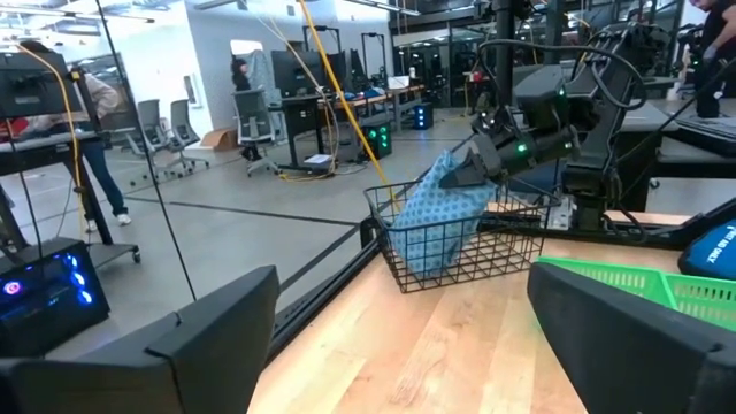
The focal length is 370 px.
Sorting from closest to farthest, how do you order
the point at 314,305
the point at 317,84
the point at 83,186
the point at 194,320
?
1. the point at 194,320
2. the point at 314,305
3. the point at 83,186
4. the point at 317,84

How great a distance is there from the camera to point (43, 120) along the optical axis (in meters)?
2.21

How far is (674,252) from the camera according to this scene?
642 millimetres

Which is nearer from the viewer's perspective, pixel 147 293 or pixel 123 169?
pixel 147 293

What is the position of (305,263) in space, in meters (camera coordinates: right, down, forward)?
(-0.467, 0.375, 2.654)

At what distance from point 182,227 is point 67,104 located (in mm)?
1657

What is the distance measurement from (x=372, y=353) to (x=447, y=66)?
19.828ft

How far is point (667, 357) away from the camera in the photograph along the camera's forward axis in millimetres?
63

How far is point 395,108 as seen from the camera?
6.01m

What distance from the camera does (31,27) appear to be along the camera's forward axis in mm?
4386

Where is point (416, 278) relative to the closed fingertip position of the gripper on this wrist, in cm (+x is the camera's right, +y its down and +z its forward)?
(6.8, 9.6, 52.7)

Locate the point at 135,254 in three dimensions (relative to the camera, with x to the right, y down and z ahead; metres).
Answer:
(-1.956, 0.361, 3.065)

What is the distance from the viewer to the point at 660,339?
0.06 meters

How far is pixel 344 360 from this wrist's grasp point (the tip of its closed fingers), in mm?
407

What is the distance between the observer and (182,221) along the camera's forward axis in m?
3.76

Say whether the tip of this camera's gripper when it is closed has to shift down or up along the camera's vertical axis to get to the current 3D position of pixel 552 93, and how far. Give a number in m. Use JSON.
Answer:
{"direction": "up", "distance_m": 0.174}

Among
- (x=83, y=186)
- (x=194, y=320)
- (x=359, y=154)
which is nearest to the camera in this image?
(x=194, y=320)

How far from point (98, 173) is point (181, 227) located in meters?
0.82

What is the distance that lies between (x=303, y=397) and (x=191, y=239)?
3.23 meters

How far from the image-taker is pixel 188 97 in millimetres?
5551

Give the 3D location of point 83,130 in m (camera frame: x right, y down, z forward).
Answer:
(-1.921, -0.539, 2.461)

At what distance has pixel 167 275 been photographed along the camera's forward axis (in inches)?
107.25

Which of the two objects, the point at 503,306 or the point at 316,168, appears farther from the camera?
the point at 316,168

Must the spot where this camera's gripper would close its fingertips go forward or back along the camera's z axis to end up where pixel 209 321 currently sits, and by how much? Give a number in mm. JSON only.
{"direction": "back", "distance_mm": 39}

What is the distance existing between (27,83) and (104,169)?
1348mm

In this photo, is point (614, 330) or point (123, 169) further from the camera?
point (123, 169)

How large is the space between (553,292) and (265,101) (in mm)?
5143
